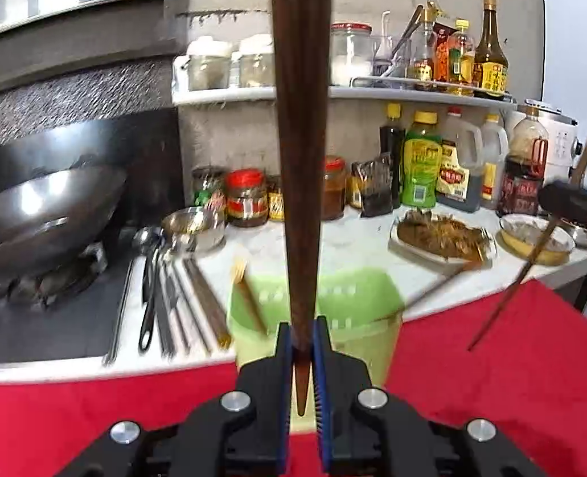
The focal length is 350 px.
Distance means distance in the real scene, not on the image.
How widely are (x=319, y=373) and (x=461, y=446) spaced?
4.4 cm

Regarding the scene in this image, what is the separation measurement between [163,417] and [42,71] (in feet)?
2.133

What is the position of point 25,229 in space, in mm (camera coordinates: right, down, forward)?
(-525, -22, 542)

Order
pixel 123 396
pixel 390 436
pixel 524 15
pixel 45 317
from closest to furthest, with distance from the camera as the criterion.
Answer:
pixel 390 436, pixel 123 396, pixel 45 317, pixel 524 15

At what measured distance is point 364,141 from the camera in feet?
2.634

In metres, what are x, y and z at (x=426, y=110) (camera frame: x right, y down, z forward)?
(0.324, -0.317, 0.780)

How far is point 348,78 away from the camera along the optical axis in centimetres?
62.1

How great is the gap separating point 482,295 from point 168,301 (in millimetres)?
490

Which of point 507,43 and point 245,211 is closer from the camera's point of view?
point 245,211

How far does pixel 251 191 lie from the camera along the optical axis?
708 millimetres

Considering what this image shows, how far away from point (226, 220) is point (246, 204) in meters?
0.065

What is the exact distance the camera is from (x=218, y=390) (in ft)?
1.151

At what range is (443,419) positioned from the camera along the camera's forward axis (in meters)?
0.306

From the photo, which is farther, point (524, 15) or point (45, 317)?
point (524, 15)

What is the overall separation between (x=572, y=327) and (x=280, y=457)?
21.91 inches

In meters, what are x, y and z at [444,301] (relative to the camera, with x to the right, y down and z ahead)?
(0.231, 0.095, 0.496)

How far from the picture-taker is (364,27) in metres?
0.588

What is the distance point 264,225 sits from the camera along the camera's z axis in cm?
75.4

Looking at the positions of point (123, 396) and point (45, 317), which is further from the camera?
point (45, 317)

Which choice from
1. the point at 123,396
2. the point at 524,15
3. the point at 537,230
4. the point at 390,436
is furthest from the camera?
the point at 524,15

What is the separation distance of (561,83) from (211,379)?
1.210m

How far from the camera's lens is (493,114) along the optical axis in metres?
0.787

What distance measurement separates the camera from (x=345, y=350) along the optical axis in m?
0.267
